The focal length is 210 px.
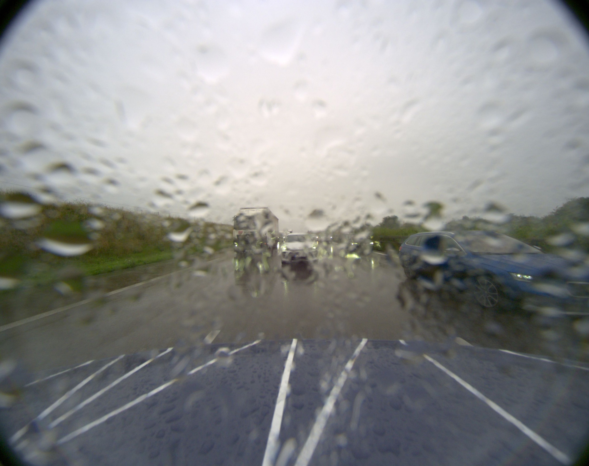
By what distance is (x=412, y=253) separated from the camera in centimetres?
633

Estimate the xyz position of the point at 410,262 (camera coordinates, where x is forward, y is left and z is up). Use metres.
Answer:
(6.41, -3.57, -0.84)

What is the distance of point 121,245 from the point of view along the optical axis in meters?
15.0

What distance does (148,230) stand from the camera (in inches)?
785

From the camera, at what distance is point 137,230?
58.8 feet

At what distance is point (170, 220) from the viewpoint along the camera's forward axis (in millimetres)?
27574

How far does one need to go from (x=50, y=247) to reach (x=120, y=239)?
5.78 meters

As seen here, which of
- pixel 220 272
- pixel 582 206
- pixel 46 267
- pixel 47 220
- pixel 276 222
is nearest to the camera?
pixel 220 272

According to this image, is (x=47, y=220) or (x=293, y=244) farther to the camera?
(x=47, y=220)

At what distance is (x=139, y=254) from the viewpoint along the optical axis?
1620 cm

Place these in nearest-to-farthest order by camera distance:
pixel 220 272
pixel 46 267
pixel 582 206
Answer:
pixel 220 272 < pixel 46 267 < pixel 582 206

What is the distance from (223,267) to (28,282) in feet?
22.2

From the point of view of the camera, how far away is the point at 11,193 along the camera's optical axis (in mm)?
12503

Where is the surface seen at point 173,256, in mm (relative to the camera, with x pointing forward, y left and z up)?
(15614, 9201, -1601)

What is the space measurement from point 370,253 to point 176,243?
19.2m

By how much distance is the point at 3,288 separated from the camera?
6570 millimetres

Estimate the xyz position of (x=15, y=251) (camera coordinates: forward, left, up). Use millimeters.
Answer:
(9393, 12707, -752)

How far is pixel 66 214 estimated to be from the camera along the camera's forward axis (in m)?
13.6

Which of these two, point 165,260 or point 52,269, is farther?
point 165,260

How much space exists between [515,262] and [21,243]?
19174mm

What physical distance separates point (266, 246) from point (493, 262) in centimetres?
1479

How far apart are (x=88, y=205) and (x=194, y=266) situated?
46.5ft

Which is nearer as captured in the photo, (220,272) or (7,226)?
(220,272)
